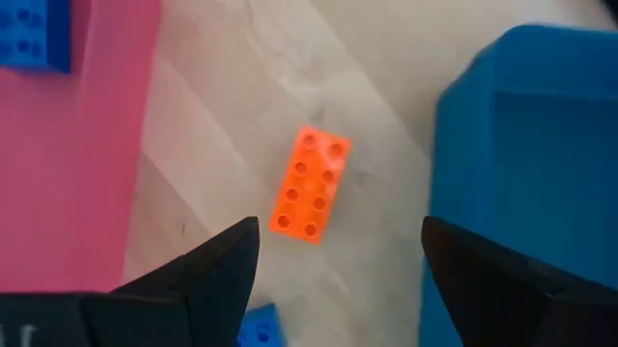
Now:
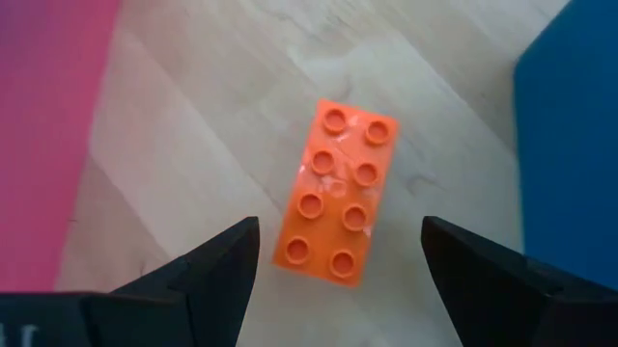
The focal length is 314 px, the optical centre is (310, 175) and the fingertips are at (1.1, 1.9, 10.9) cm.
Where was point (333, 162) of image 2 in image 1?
[307, 169]
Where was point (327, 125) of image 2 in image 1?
[304, 146]
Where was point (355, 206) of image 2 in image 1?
[319, 197]
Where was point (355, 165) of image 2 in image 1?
[320, 171]
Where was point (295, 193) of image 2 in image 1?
[283, 188]
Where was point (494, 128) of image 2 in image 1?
[419, 144]
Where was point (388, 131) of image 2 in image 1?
[342, 150]
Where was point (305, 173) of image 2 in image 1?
[289, 175]
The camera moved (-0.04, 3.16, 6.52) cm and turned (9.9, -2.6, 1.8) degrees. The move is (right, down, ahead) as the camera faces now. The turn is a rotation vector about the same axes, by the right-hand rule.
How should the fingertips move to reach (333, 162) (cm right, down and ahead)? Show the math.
In image 1: (307, 169)
Lens distortion: small
With the camera's turn undone = (307, 169) rotated by (-9.9, 2.6, -1.8) degrees = (322, 224)
Shift in y = 224 − 162 = 62 px
Pixels from centre = 224 − 175 = 49 px
Depth = (focal length × move down − pixels from centre × move ahead) / shift = (314 × 3.16 − 49 × 6.52) / 62 = (992.24 − 319.48) / 62 = 672.76 / 62 = 10.9 cm
Right of the camera = (x − centre x) × depth / focal length = (333 − 310) × 10.9 / 314 = 0.8 cm
Down from the camera = (y − centre y) × depth / focal length = (162 − 175) × 10.9 / 314 = -0.5 cm
Offset = (right, down, depth) − fingertips = (0.8, -0.5, 10.9) − (1.1, 1.9, 10.9) = (-0.3, -2.4, 0.0) cm
Between the fingers? no
